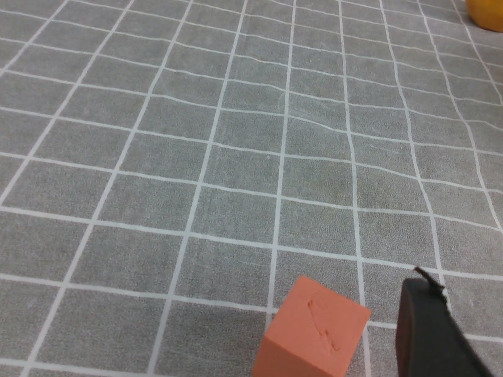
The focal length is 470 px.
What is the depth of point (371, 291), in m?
0.245
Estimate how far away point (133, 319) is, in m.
0.207
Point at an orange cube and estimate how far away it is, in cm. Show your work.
Position in the image: (313, 329)
Opposite edges: (270, 323), (353, 357)
Size in pixels = sqrt((353 - 270)^2 + (357 - 323)^2) = 90 px
True size ≈ 3.4 cm
Distance = focal length * true size / size in pixels = 470 * 3.4 / 90 = 17.8 cm
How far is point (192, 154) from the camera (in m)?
0.289
